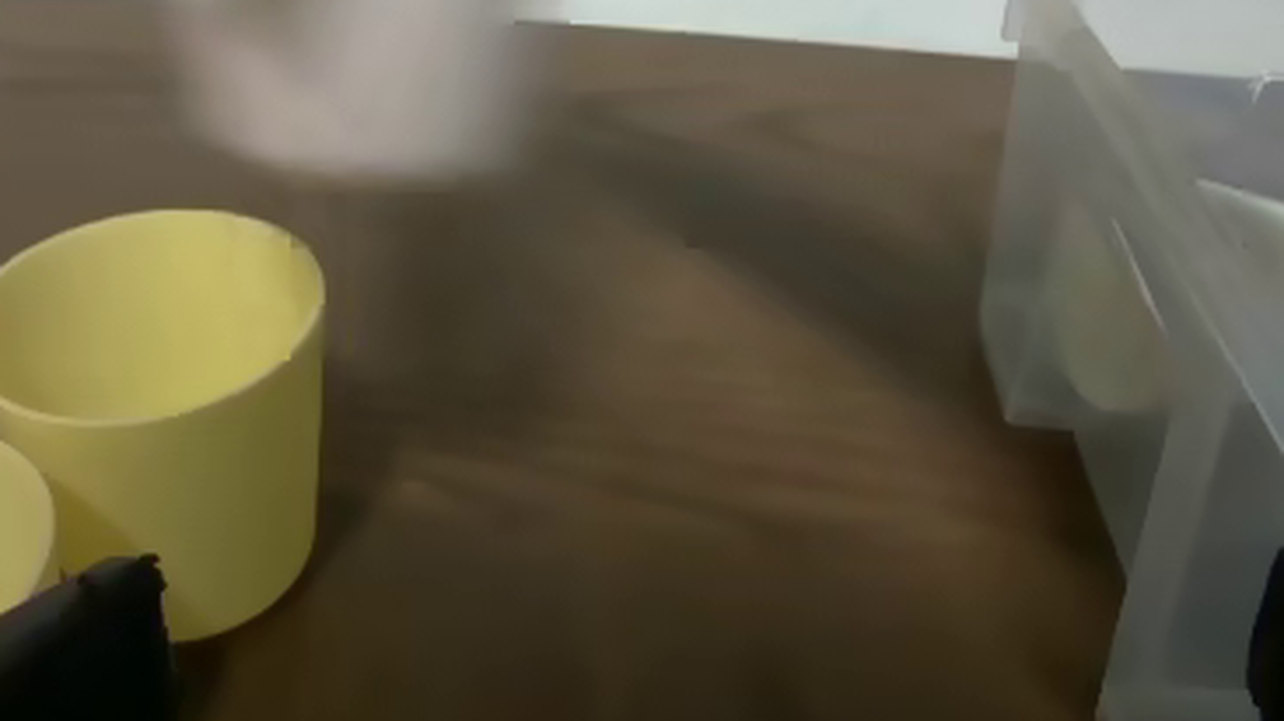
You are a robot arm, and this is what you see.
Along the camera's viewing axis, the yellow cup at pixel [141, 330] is 30.3 centimeters out.
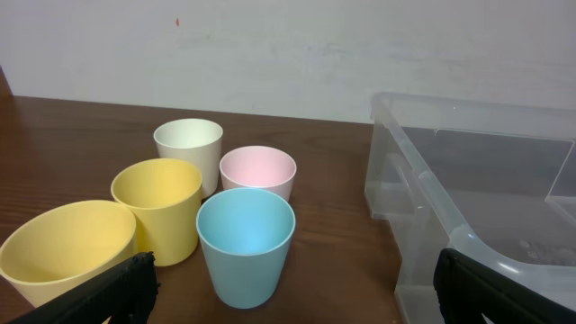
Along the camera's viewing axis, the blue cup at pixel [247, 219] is 27.8 centimeters out.
